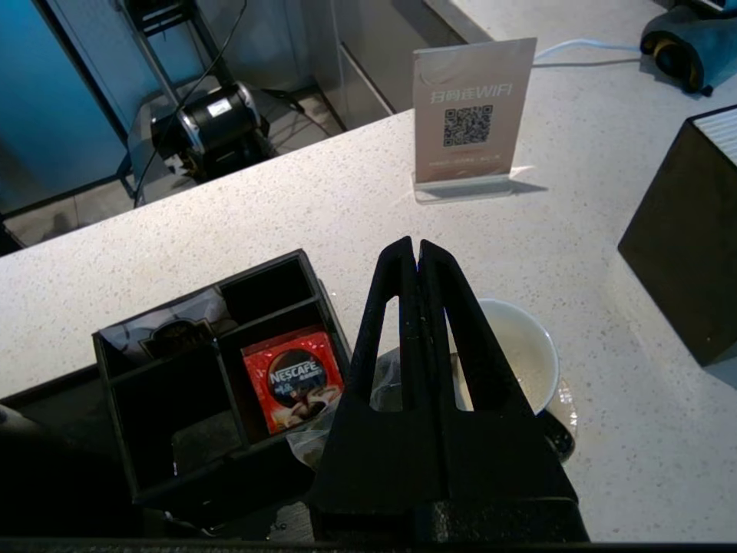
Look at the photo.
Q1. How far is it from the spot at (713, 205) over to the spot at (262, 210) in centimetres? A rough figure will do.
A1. Around 40 cm.

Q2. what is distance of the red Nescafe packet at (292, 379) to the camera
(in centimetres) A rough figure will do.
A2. Close to 37 cm.

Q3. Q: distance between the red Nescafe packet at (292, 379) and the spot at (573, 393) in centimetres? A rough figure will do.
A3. 22 cm or so.

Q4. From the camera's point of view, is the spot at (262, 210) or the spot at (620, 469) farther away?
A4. Looks like the spot at (262, 210).

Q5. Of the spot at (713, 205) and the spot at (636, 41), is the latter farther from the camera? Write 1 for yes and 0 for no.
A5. 1

